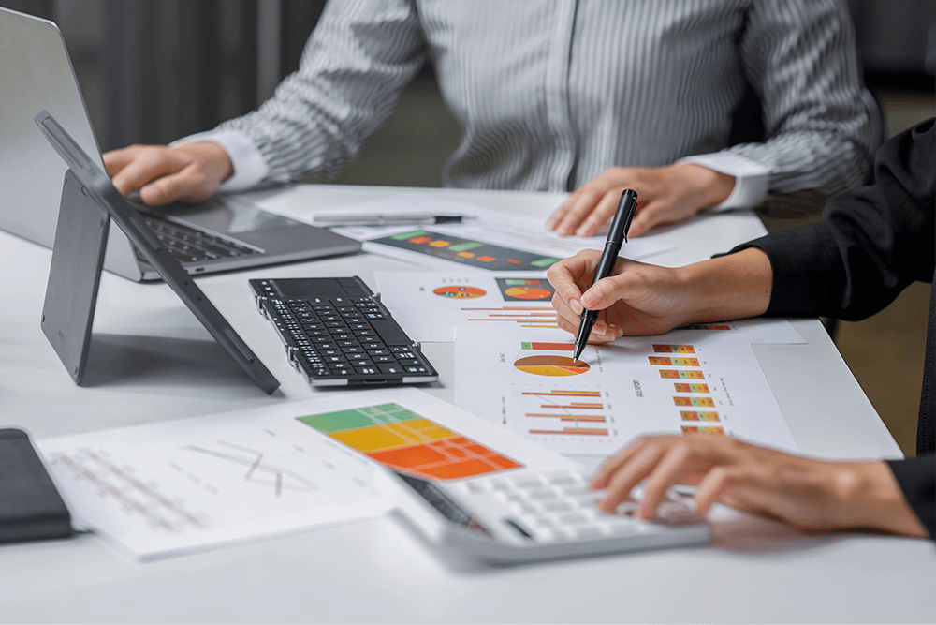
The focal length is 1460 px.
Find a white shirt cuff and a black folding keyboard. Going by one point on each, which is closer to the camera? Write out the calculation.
White shirt cuff: pixel (238, 156), depth ≈ 144.2 cm
Black folding keyboard: pixel (340, 333), depth ≈ 99.9 cm
Comparison: 99.9 < 144.2
Closer: black folding keyboard
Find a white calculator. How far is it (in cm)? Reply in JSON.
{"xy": [538, 518], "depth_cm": 77.1}
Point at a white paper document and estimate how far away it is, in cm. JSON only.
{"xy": [270, 468], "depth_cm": 82.1}
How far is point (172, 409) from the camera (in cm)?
89.3
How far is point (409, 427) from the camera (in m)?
0.875
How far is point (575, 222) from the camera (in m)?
1.333
